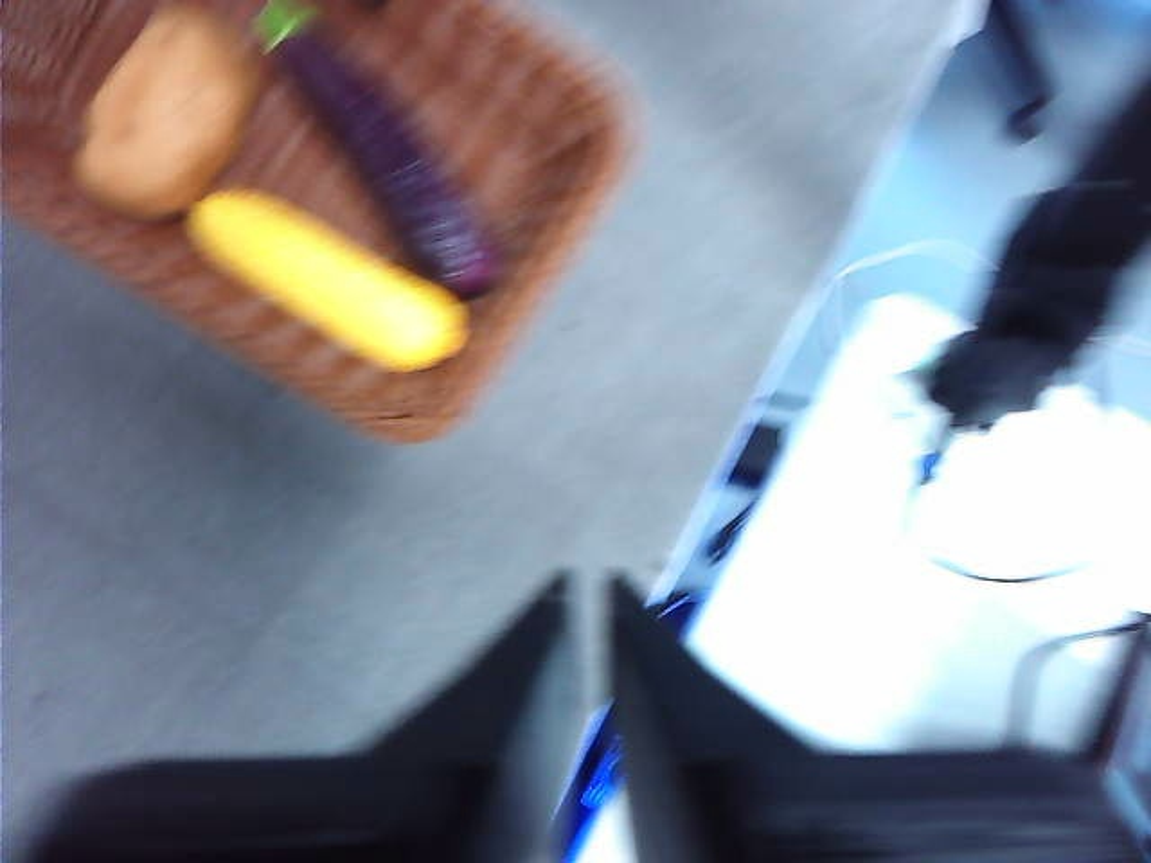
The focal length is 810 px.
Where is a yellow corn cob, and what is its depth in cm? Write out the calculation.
Location: (389, 315)
Edges: (193, 207), (456, 352)
Apparent size = sqrt((456 - 193)^2 + (352 - 207)^2) = 300 px
Physical size: about 14.0 cm
Depth = focal length * physical size / apparent size = 810 * 14.0 / 300 = 37.8 cm
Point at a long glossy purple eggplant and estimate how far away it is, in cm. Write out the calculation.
Location: (437, 229)
Edges: (354, 161), (409, 124)
Apparent size = sqrt((409 - 354)^2 + (161 - 124)^2) = 66 px
Physical size: about 3.3 cm
Depth = focal length * physical size / apparent size = 810 * 3.3 / 66 = 40.5 cm
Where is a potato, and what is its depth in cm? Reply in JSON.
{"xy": [166, 121], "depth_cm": 37.2}
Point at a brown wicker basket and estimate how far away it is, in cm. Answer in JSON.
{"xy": [526, 126], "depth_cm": 45.2}
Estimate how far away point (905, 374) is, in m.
0.538
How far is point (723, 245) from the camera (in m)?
0.557
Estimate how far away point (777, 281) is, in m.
0.554
